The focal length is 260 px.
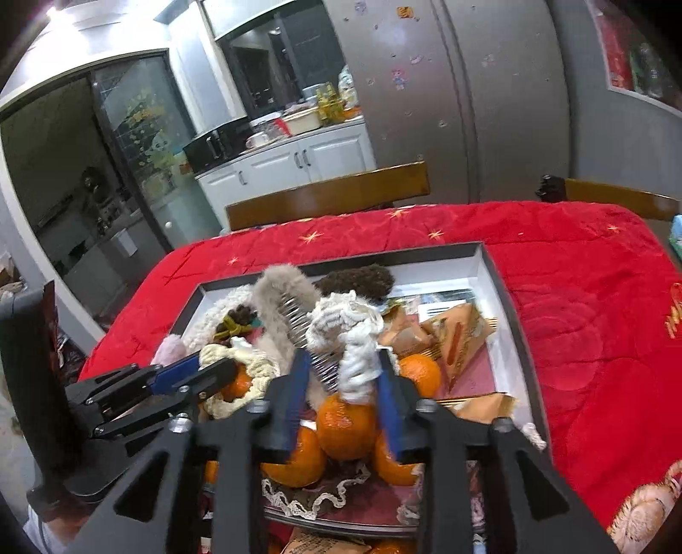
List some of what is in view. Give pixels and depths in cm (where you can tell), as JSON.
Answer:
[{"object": "box", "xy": [492, 275], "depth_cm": 18.5}, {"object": "red tablecloth", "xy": [575, 307]}]

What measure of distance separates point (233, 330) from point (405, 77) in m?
1.021

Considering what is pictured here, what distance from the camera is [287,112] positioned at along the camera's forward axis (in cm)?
141.8

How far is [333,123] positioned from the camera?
52.65 inches

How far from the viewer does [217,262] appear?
411mm

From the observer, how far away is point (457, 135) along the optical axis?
832mm

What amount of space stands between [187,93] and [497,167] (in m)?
2.293

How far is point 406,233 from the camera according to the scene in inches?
12.28

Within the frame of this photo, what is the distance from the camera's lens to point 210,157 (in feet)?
4.954

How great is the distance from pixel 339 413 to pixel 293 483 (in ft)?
0.175

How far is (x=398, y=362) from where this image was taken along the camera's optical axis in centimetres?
15.1

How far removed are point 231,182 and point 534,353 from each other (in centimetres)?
193.1

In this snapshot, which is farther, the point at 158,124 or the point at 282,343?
the point at 158,124

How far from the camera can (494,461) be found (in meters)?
0.056

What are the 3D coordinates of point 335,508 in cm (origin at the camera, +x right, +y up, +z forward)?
(-0.3, -13.0, 11.5)

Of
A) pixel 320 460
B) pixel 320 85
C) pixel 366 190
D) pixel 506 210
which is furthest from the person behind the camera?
pixel 320 85

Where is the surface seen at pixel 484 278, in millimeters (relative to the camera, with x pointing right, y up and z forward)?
(124, 9, 201)

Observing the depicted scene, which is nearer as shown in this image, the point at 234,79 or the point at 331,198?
the point at 331,198
